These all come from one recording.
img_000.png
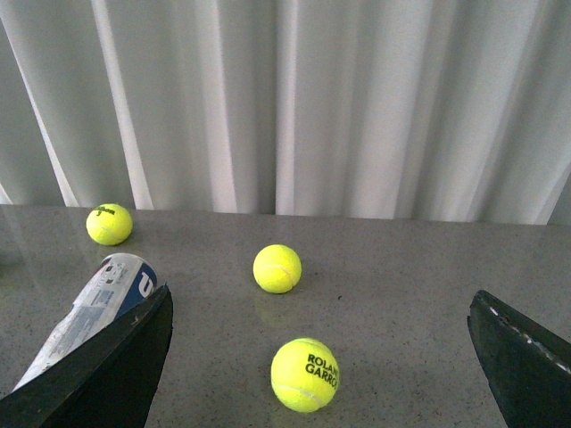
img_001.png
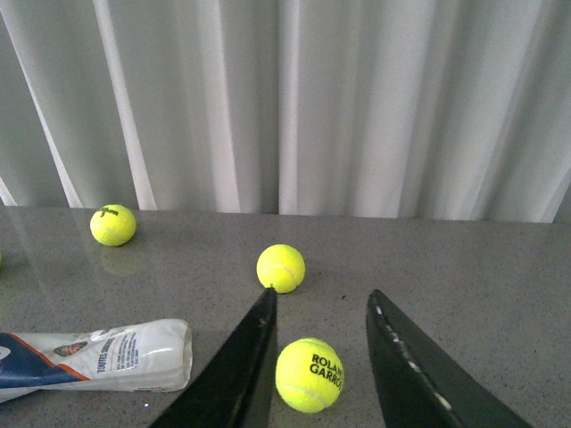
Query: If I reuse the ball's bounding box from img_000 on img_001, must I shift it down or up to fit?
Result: up
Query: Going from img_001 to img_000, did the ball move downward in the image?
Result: yes
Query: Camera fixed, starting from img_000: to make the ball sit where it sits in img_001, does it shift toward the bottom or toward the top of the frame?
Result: toward the top
